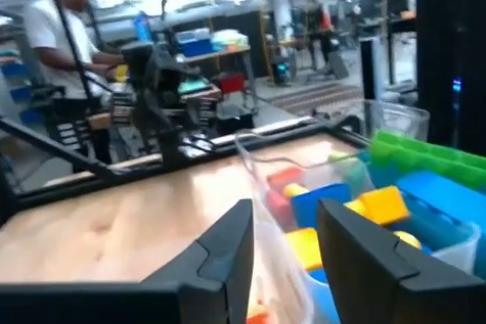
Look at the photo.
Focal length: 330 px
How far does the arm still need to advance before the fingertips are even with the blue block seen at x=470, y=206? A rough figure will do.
17 centimeters from the fingertips.
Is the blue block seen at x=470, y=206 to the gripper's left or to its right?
The blue block seen at x=470, y=206? right.
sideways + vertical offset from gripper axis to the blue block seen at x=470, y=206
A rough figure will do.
Go 18 centimeters right and 8 centimeters down.
